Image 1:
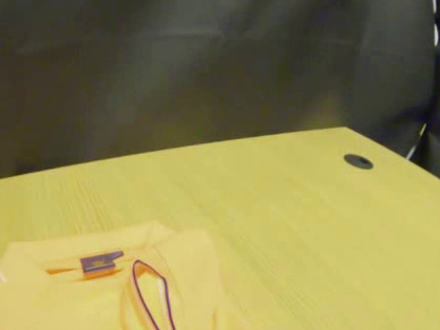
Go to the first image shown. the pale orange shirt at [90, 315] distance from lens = 20.9 centimetres.
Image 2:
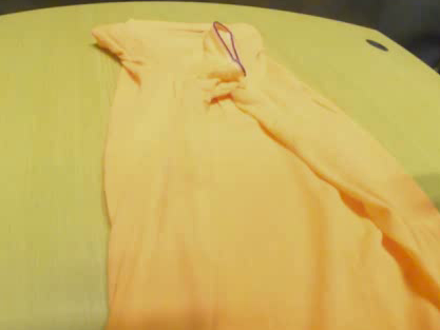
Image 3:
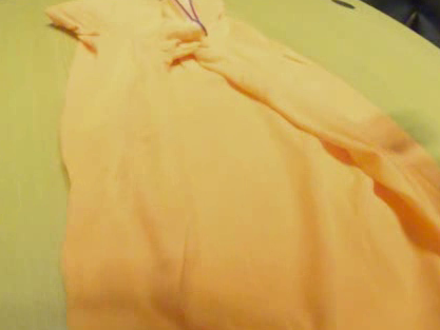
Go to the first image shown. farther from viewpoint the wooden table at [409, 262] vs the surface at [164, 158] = The surface at [164, 158].
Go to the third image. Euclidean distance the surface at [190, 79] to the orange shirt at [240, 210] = 14.9 centimetres.
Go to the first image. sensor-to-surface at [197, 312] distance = 23.0 centimetres.
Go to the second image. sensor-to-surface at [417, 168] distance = 34.8 centimetres.
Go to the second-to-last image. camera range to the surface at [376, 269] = 21.8 centimetres.
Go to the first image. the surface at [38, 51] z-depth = 36.8 centimetres.
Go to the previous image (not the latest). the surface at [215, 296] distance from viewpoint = 18.0 centimetres.
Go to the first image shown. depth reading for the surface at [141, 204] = 37.4 centimetres.
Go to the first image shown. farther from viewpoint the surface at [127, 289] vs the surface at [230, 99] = The surface at [230, 99].
